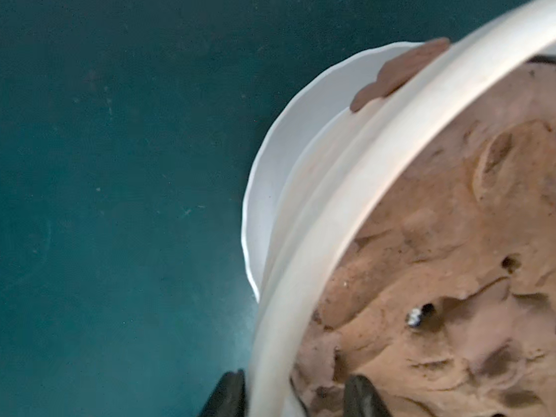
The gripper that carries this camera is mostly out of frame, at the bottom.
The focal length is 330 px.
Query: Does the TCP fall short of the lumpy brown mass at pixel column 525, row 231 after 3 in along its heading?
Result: no
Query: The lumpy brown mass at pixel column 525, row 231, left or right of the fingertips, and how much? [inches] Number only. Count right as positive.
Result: 3.0
